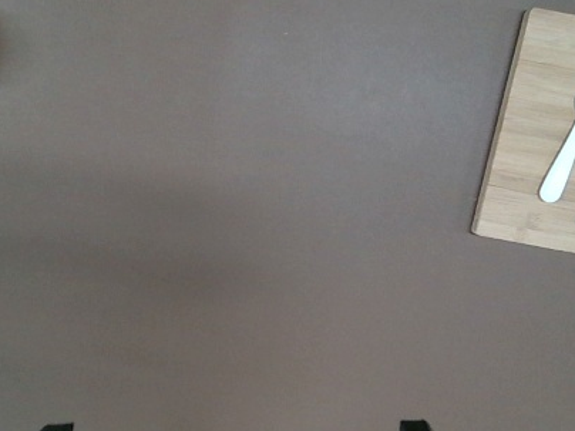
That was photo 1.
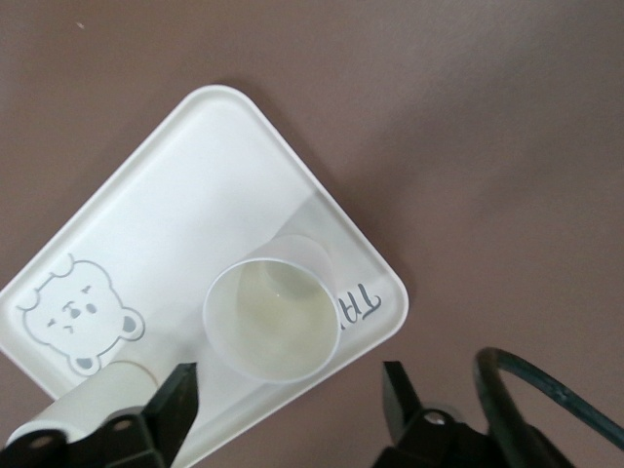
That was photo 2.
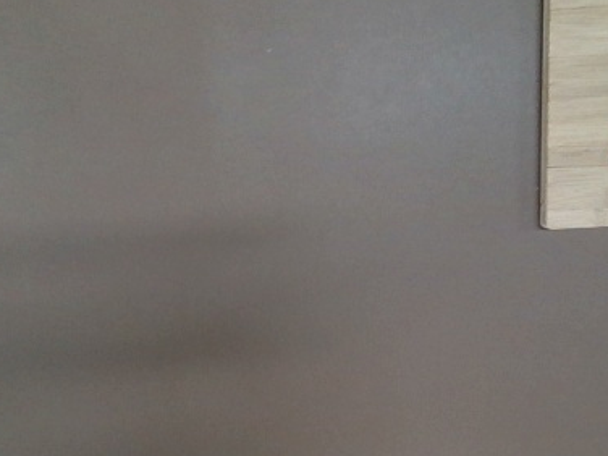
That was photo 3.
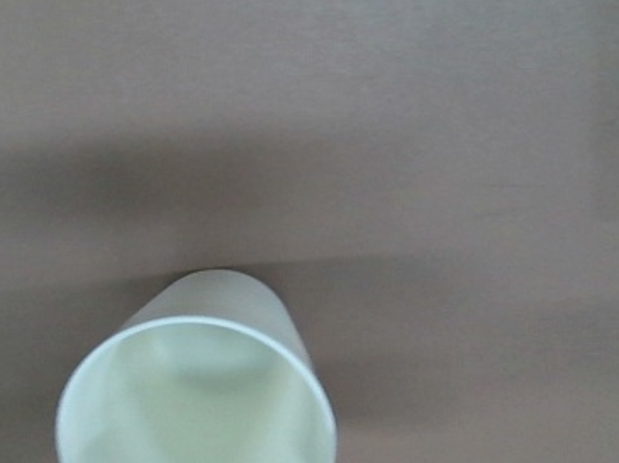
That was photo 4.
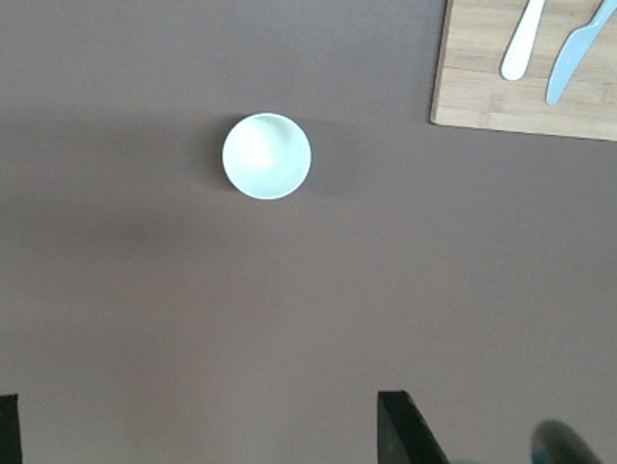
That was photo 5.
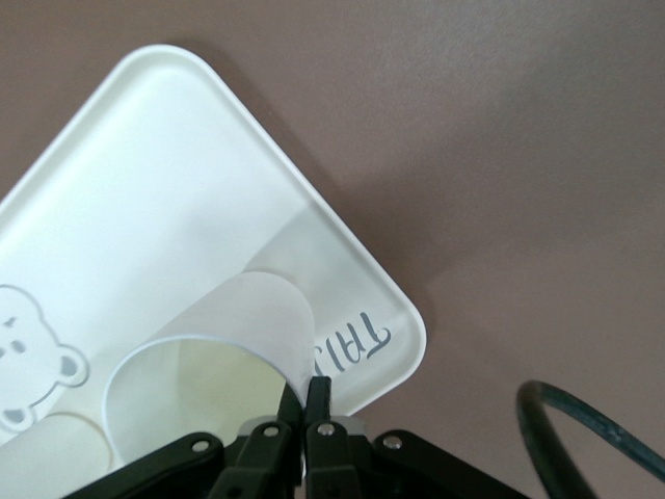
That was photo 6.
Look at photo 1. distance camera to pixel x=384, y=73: 58 centimeters
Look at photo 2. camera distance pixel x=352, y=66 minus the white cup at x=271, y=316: -4 centimeters
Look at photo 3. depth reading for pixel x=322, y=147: 57 centimeters
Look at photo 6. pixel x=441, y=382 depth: 24 centimeters
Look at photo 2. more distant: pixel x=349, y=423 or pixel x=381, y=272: Pixel x=349, y=423
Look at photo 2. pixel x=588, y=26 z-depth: 23 centimeters
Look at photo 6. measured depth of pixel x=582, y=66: 19 centimeters
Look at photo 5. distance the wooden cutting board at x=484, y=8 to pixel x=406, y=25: 7 centimeters
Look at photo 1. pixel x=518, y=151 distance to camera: 59 centimeters
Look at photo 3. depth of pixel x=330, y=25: 56 centimeters
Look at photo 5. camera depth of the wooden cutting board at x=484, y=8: 58 centimeters
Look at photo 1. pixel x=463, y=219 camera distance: 61 centimeters
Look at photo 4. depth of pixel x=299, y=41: 23 centimeters
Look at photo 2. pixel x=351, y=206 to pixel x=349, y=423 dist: 19 centimeters
